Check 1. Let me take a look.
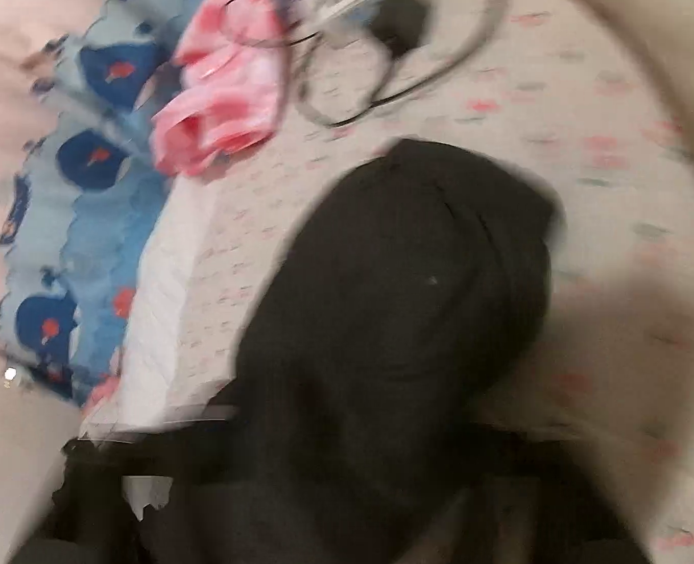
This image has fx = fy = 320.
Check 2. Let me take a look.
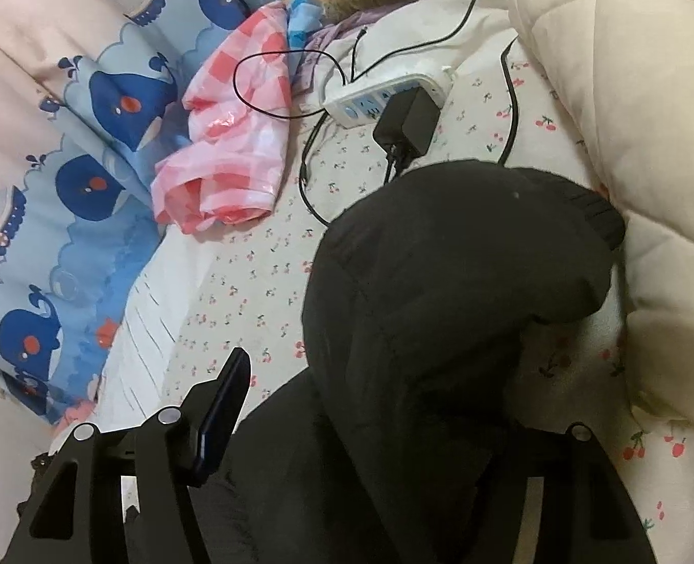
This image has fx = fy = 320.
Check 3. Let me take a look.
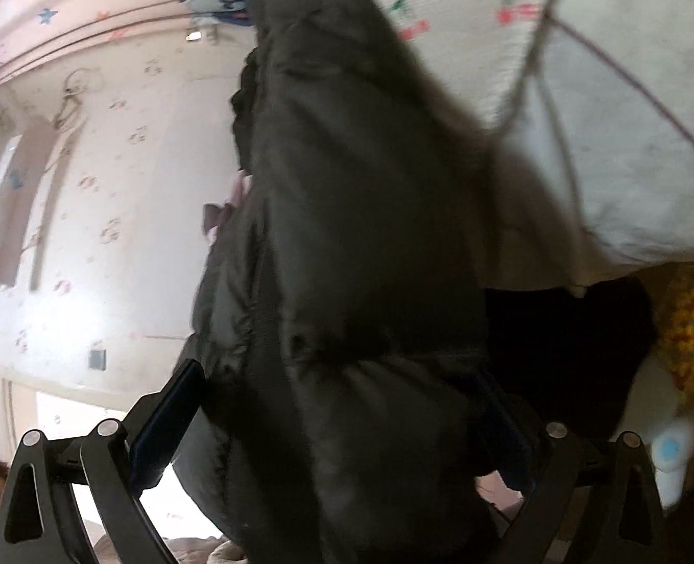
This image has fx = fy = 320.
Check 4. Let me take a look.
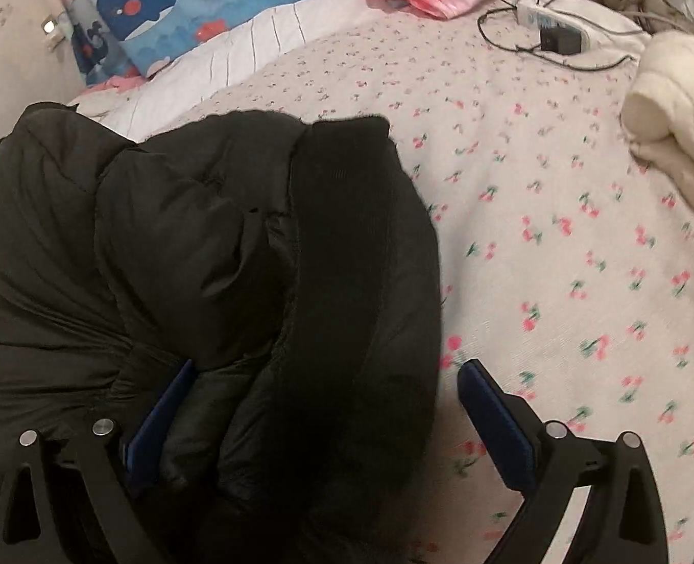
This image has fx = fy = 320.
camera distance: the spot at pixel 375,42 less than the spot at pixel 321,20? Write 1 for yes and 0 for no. 1
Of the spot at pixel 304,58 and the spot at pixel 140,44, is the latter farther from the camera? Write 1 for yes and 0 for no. 1
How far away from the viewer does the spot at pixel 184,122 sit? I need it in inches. Around 17.0 inches.
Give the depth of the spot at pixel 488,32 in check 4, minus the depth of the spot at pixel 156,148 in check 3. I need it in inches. -33.6 inches.
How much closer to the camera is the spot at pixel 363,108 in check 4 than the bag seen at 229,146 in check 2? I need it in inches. 5.0 inches.
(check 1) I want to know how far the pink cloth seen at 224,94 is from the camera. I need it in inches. Around 14.1 inches.
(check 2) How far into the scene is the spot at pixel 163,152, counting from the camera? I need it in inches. Around 21.8 inches.
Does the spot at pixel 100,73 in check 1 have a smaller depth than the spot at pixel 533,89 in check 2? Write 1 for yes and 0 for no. 0
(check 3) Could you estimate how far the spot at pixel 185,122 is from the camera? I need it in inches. Around 48.6 inches.
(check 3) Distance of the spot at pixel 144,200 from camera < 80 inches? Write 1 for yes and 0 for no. 1
